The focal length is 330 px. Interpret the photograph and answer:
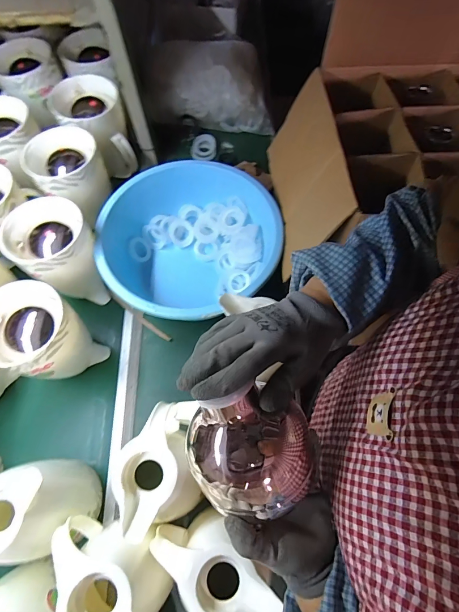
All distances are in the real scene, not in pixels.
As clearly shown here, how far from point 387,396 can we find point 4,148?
35.13 inches

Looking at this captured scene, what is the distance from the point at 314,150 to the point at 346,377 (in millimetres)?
475

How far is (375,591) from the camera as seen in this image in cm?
23.3

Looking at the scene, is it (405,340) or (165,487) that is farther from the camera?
(165,487)

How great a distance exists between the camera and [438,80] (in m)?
0.725

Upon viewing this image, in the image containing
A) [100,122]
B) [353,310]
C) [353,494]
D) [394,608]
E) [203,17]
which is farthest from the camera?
[203,17]

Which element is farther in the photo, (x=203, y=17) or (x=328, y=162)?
(x=203, y=17)

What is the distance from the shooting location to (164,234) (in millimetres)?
825

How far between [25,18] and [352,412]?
904 millimetres

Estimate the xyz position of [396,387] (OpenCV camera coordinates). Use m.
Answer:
(0.145, 0.072, 0.280)

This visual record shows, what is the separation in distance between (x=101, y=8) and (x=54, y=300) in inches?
20.71

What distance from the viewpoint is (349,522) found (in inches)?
10.76

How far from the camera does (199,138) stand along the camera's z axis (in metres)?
0.992

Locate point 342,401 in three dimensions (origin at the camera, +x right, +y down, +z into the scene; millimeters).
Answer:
(131, 112, 374)

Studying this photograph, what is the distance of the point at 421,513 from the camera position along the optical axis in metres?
0.220

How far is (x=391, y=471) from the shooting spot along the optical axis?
0.835 ft

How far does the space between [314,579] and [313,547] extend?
2.7cm

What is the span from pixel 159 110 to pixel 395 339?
3.102 feet

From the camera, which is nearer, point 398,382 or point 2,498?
point 398,382

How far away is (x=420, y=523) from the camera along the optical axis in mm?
218

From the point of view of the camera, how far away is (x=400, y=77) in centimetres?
73.0

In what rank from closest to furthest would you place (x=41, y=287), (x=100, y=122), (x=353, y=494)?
(x=353, y=494) < (x=41, y=287) < (x=100, y=122)

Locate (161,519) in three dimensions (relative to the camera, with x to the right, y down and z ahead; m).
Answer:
(-0.099, 0.314, 0.465)
